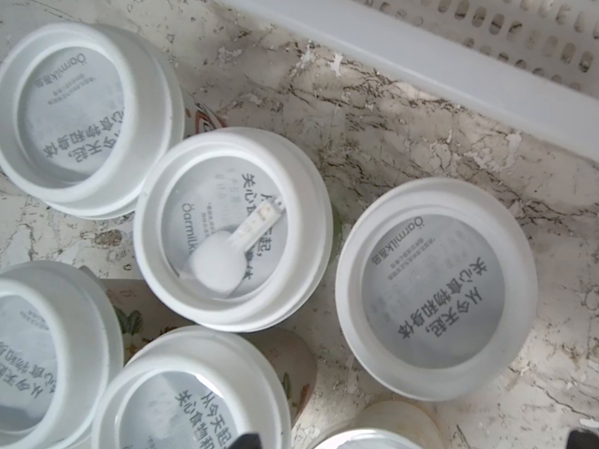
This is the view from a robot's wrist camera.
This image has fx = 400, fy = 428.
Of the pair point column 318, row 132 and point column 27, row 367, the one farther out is point column 318, row 132.
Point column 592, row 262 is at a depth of 167 mm.
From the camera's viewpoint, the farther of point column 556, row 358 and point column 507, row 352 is point column 556, row 358.
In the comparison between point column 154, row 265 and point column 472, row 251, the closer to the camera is point column 472, row 251.
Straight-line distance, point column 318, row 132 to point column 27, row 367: 152 mm.
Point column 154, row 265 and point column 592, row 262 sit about 190 mm from each other.
